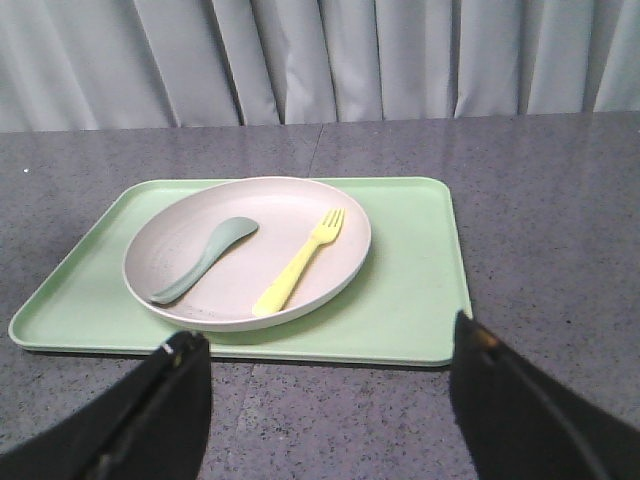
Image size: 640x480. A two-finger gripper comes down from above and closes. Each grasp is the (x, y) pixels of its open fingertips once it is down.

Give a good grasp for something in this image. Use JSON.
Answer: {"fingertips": [[320, 376], [325, 348]]}

